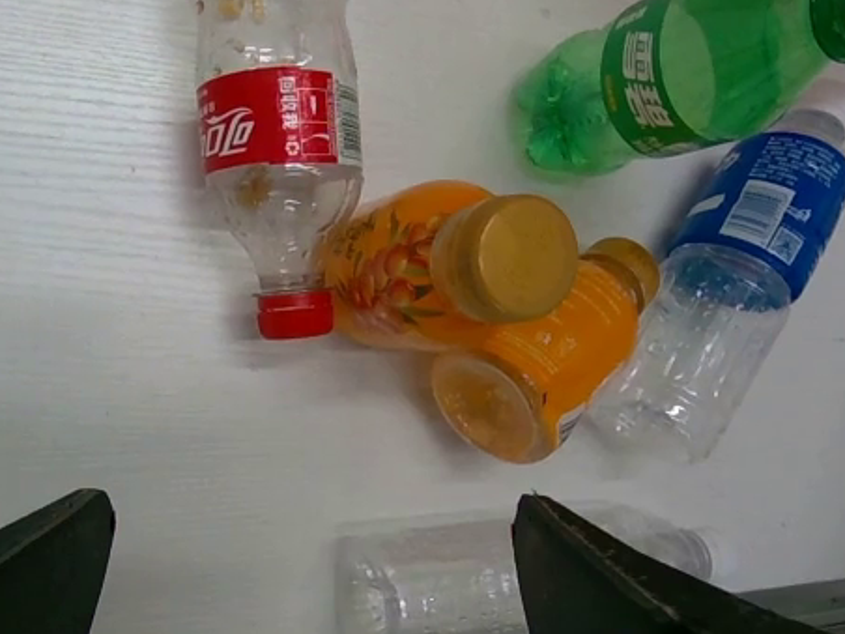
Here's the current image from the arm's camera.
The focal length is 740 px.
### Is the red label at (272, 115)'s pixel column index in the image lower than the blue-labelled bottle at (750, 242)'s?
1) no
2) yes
2)

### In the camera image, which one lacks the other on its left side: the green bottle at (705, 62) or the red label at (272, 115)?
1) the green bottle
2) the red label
2)

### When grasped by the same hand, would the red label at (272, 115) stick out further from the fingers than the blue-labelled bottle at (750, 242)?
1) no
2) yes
1)

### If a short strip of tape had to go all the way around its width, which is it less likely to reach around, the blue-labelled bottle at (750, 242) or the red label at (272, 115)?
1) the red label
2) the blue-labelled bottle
2)

